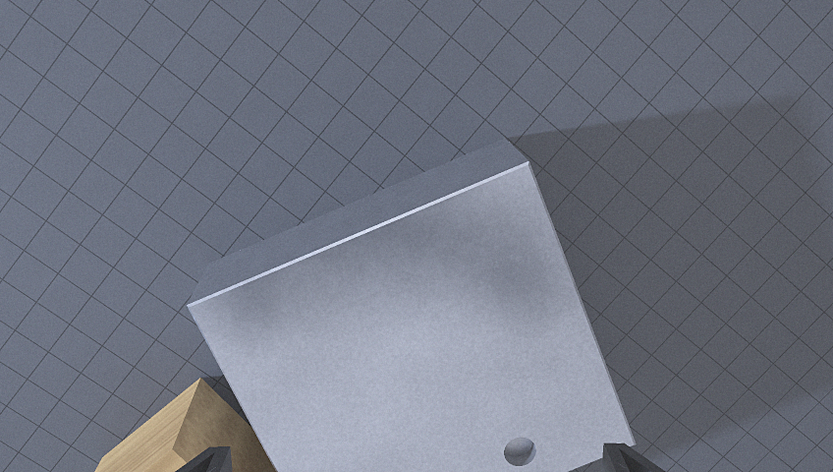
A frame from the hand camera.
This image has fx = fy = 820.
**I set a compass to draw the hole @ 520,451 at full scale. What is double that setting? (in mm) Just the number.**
7

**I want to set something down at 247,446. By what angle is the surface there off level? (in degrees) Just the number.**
90

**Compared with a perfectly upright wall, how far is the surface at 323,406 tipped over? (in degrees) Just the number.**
90

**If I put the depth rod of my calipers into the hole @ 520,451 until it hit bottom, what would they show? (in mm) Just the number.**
4

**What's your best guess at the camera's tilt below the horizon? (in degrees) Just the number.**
73

